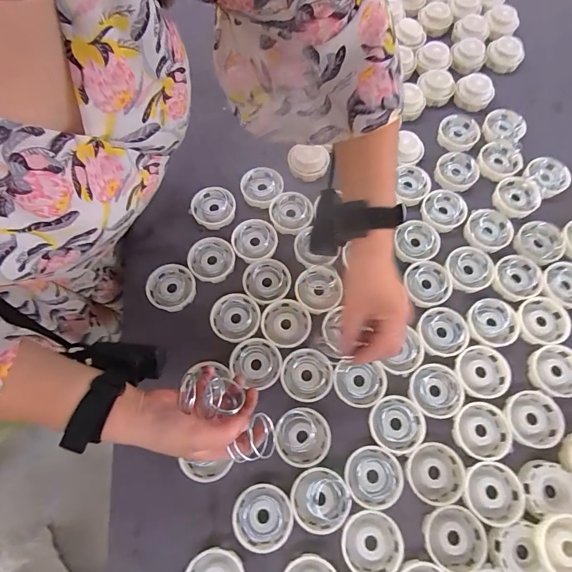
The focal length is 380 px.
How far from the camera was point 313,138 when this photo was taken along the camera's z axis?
375 mm

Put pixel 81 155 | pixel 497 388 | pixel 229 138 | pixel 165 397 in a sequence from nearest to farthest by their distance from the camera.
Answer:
pixel 81 155
pixel 165 397
pixel 497 388
pixel 229 138

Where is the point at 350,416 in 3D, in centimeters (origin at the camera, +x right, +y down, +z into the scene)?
(7.6, 15.4, 45.3)

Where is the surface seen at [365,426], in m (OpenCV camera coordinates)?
(0.093, 0.165, 0.449)

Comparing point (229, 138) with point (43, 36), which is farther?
point (229, 138)

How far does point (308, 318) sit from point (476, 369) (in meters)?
0.213

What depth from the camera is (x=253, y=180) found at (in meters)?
0.571

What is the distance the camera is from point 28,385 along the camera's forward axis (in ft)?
1.010

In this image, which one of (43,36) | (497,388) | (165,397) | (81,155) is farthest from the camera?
(497,388)

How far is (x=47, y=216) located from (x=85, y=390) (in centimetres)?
15.1

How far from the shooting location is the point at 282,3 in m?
0.277

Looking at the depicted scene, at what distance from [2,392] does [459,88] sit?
727 millimetres

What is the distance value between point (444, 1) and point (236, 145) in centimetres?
48.1

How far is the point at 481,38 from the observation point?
65.5 centimetres

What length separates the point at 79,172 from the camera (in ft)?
0.902

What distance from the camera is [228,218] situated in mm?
558

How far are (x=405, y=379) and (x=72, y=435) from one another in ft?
1.157

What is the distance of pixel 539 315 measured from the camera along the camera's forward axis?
49.2 centimetres

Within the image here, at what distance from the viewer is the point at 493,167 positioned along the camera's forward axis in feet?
1.888

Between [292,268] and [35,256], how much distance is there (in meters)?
0.313

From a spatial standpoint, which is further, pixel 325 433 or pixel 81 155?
pixel 325 433

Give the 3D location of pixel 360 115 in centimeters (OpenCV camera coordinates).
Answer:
(6.6, -15.1, 34.1)
